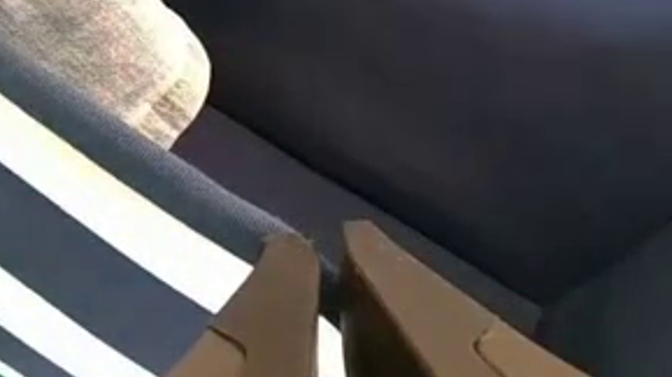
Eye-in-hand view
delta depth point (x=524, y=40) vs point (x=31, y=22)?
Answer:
about 17.7 centimeters
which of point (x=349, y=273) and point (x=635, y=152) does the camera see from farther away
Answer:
point (x=635, y=152)
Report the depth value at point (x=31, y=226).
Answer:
about 16.4 centimeters
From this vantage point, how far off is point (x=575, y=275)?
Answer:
about 49.6 centimeters
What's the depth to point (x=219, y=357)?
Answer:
about 6.7 centimeters
